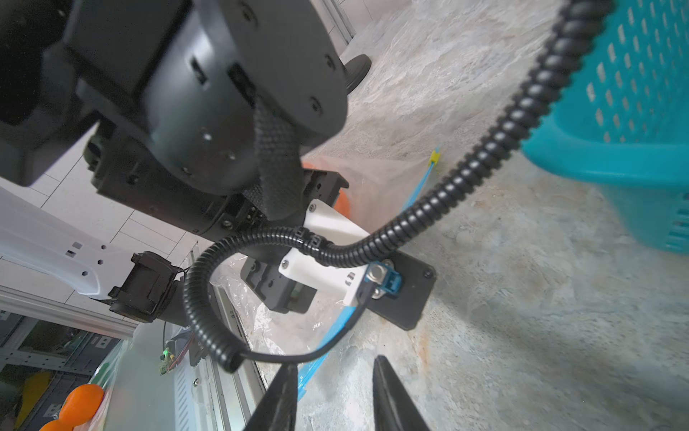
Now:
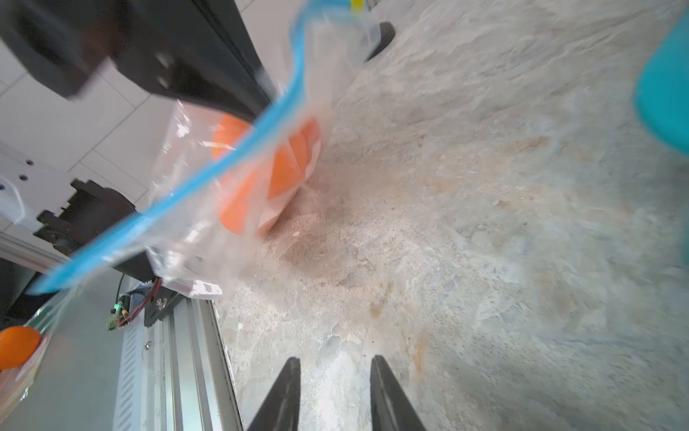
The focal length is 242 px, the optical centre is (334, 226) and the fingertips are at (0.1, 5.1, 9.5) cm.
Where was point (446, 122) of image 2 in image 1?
[423, 138]
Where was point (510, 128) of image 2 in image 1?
[477, 134]
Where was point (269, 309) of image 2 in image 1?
[295, 332]
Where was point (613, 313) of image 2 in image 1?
[578, 284]
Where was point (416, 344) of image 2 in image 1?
[420, 341]
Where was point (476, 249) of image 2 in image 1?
[461, 248]
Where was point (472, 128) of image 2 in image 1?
[446, 139]
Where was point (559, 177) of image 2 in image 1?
[523, 172]
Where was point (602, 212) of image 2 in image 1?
[561, 197]
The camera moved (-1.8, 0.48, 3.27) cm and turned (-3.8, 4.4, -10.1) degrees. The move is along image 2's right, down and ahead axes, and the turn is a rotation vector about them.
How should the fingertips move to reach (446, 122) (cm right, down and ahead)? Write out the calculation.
Same point in image 1: (423, 138)
Lens distortion: small
With the camera's turn undone = (423, 138) rotated by (3.8, -4.4, 10.1) degrees = (420, 138)
Parallax in x = 420 - 446 = -26 px
Pixels from centre = 420 - 334 = 86 px
Depth = (focal length * move right - pixels from centre * move ahead) / parallax = (242 * (-1.8) - 86 * 3.27) / (-26) = (-435.6 - 281.22) / (-26) = -716.82 / (-26) = 27.6 cm
Right of the camera: about 12.8 cm
Down from the camera: about -11.1 cm
From the fingertips = (right, down, depth) - fingertips = (12.8, -11.1, 27.6) - (0.1, 5.1, 9.5) = (12.7, -16.2, 18.1) cm
If I closed now, would that point be between the fingertips? no
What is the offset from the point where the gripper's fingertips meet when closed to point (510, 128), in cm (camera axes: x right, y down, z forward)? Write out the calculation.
Same point in image 1: (477, 134)
Lens distortion: small
With the camera's turn undone = (477, 134) rotated by (3.8, -4.4, 10.1) degrees = (471, 144)
Parallax in x = 471 - 510 = -39 px
Pixels from centre = 471 - 334 = 137 px
Depth = (focal length * move right - pixels from centre * move ahead) / parallax = (242 * (-1.8) - 137 * 3.27) / (-39) = (-435.6 - 447.99) / (-39) = -883.59 / (-39) = 22.7 cm
Right of the camera: about 16.5 cm
Down from the camera: about -8.6 cm
From the fingertips = (right, down, depth) - fingertips = (16.5, -8.6, 22.7) - (0.1, 5.1, 9.5) = (16.4, -13.7, 13.2) cm
If I closed now, would that point be between the fingertips? no
